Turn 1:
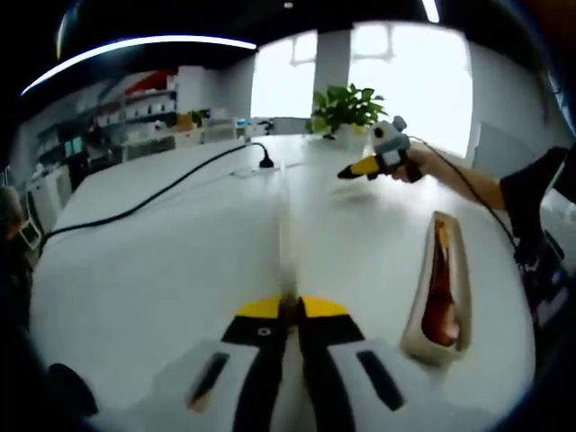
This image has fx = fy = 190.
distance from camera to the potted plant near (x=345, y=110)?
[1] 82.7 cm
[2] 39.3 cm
[1] 82.7 cm
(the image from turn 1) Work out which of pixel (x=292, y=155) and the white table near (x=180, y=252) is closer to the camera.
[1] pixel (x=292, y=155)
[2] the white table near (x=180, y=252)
[2] the white table near (x=180, y=252)
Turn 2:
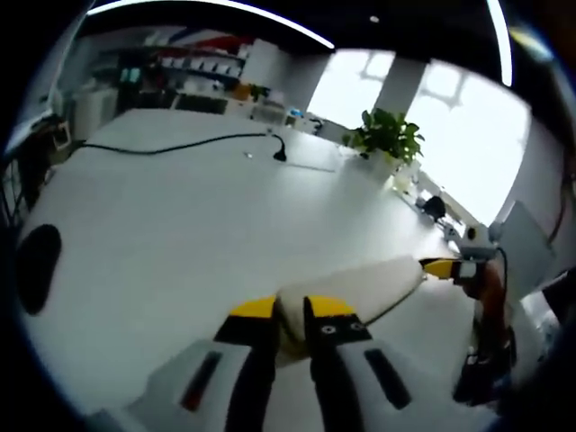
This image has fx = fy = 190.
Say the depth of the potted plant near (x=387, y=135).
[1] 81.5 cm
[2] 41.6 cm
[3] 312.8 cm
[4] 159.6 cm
[1] 81.5 cm
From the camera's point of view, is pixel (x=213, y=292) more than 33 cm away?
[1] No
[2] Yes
[1] No
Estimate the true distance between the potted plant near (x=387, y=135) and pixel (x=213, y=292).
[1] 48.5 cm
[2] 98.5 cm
[2] 98.5 cm
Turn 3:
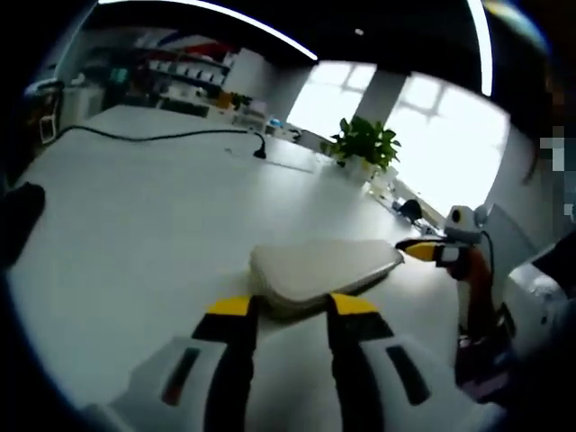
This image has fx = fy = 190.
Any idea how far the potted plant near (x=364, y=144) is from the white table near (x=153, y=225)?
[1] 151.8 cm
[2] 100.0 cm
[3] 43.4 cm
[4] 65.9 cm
[2] 100.0 cm
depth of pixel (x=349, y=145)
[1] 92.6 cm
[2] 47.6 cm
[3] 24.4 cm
[1] 92.6 cm
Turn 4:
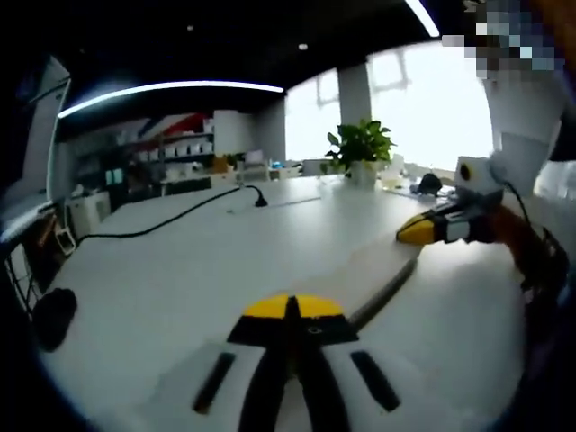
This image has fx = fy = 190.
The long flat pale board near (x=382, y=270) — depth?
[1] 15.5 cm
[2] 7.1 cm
[1] 15.5 cm
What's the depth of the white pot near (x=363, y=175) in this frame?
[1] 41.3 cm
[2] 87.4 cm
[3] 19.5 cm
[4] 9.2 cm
[2] 87.4 cm
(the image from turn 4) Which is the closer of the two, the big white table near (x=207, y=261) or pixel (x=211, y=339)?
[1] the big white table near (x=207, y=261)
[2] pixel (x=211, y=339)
[2] pixel (x=211, y=339)
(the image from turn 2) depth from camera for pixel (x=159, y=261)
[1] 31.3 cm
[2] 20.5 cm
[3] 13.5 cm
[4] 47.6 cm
[3] 13.5 cm
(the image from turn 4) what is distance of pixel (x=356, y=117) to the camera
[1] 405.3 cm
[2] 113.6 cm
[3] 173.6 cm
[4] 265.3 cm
[4] 265.3 cm
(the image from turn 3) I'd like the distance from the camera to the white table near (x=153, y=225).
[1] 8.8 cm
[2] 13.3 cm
[2] 13.3 cm
